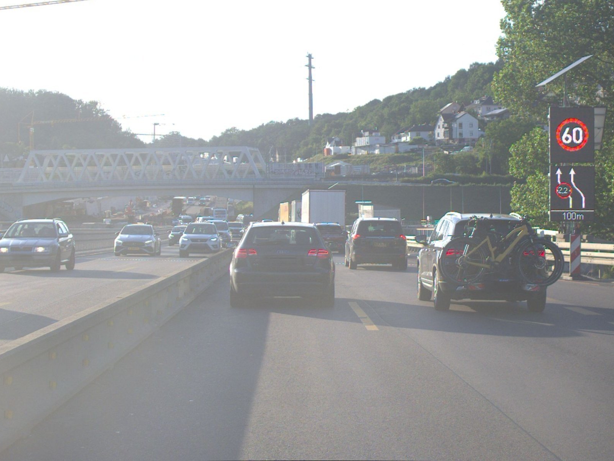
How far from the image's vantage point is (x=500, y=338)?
16.5 metres

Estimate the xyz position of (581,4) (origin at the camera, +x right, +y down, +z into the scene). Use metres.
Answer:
(15.93, -13.01, 76.15)

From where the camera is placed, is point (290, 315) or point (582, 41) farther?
point (582, 41)

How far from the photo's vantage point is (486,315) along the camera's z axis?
20.5 meters

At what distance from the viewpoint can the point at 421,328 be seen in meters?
17.9

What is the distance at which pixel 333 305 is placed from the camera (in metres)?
20.8

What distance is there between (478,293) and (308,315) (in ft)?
8.54

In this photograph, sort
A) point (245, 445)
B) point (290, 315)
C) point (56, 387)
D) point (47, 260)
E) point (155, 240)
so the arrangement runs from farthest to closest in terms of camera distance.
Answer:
point (155, 240)
point (47, 260)
point (290, 315)
point (56, 387)
point (245, 445)

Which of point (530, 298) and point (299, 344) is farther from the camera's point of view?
point (530, 298)

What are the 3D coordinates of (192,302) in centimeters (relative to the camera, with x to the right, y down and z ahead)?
(-177, 111, 2036)

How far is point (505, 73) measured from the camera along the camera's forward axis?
77212mm

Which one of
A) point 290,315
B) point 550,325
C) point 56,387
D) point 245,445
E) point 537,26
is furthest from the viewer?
point 537,26

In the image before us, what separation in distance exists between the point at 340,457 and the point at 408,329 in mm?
9466

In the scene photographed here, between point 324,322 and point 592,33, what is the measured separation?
58.5 meters

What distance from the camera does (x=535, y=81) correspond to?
253 ft

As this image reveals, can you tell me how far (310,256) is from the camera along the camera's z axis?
20.3m

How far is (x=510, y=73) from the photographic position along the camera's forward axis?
7757 cm

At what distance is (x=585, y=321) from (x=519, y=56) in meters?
59.8

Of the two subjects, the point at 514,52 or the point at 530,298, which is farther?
the point at 514,52

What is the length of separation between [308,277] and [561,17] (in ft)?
182

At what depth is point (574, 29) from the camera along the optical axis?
7302cm

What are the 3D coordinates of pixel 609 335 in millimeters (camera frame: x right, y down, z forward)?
(3970, 1362, 17252)

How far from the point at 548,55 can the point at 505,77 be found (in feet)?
15.2
